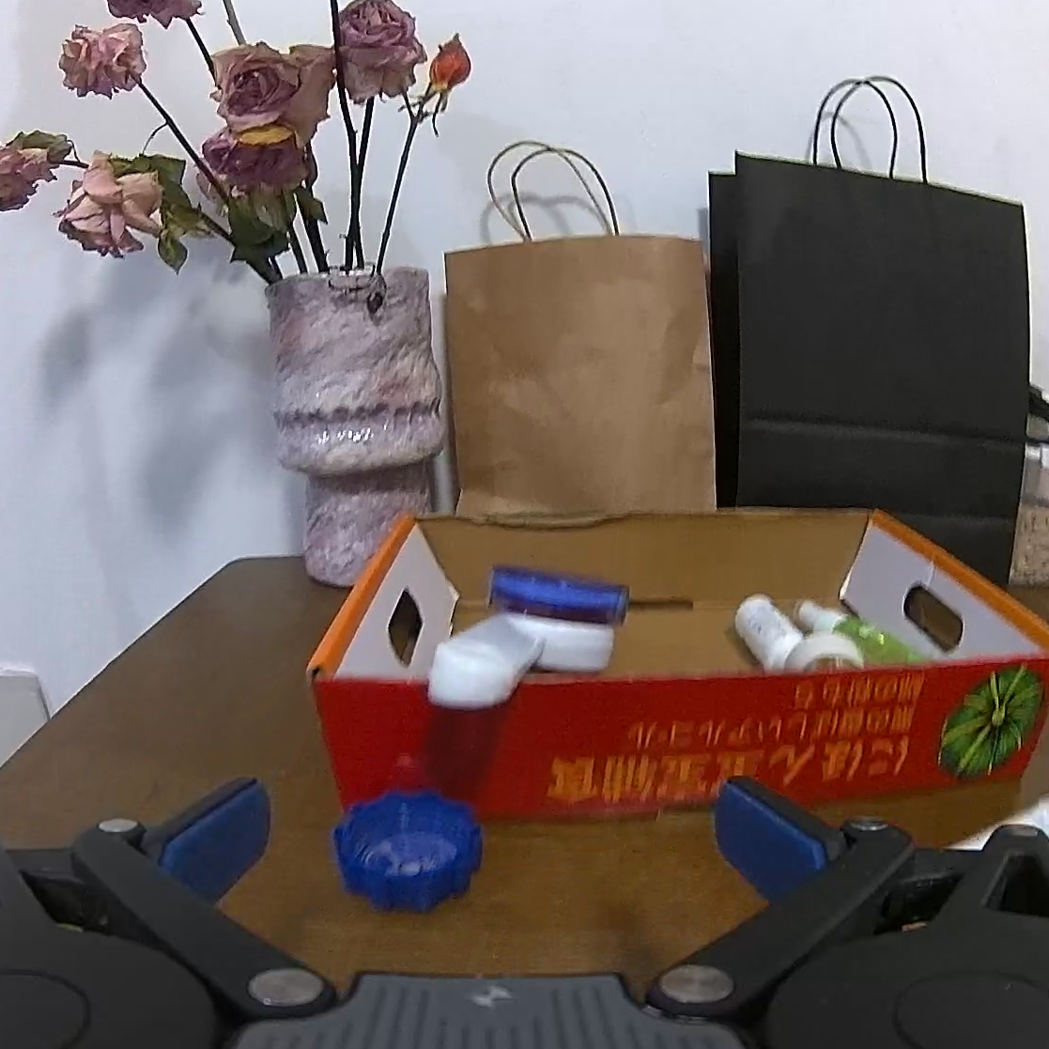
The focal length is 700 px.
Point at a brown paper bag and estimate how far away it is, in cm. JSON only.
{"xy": [578, 378], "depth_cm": 50.0}
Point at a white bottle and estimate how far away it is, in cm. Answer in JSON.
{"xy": [769, 630], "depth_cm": 37.0}
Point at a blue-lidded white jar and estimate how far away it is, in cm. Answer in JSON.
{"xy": [558, 607], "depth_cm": 30.3}
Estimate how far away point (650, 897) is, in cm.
23.2
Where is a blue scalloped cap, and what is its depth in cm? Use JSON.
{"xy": [406, 851], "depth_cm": 23.8}
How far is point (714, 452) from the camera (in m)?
0.499
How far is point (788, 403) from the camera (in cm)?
44.9
